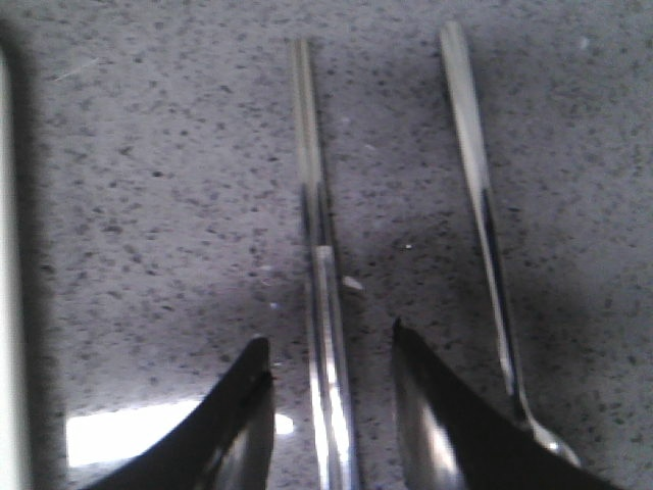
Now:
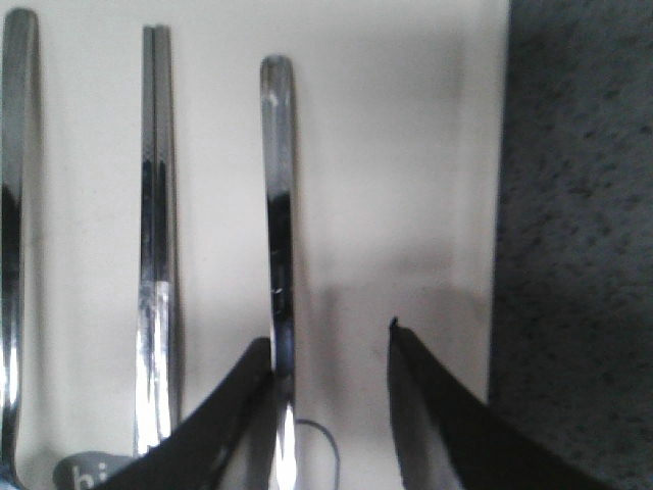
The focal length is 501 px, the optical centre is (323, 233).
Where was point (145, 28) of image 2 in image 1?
out of view
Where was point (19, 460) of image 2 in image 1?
out of view
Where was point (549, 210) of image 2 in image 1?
[85, 248]
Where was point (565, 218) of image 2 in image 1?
[100, 253]
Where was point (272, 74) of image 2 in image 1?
out of view
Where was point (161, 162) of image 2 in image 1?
out of view
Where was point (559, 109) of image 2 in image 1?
[83, 163]
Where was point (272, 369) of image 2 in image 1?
on the gripper
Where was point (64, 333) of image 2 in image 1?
out of view
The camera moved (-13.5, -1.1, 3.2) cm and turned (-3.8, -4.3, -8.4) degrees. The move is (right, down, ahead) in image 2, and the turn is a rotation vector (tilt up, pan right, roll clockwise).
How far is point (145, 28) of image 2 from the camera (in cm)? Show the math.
In image 1: out of view, so can't triangulate
Depth ≈ 15.4 cm
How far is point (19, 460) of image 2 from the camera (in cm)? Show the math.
In image 1: out of view, so can't triangulate
Depth ≈ 15.8 cm
